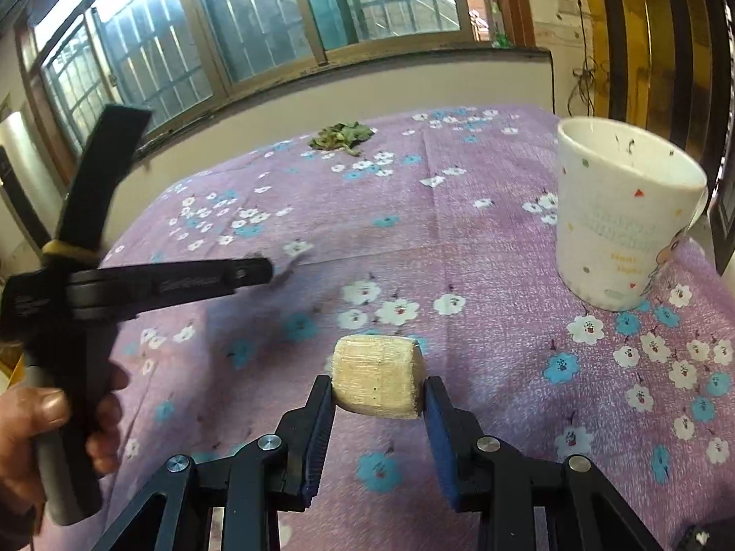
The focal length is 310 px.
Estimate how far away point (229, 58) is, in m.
0.963
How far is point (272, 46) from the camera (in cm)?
95.4
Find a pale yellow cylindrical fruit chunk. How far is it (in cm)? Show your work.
Position in the image: (378, 381)
Opposite edges: (373, 416), (382, 335)
Apparent span = sqrt((382 - 373)^2 + (416 - 335)^2) = 81 px
Real span: about 3.0 cm
Depth = focal length * real span / apparent span = 310 * 3.0 / 81 = 11.5 cm
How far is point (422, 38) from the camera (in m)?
0.883
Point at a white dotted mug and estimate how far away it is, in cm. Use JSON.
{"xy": [626, 219], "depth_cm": 11.4}
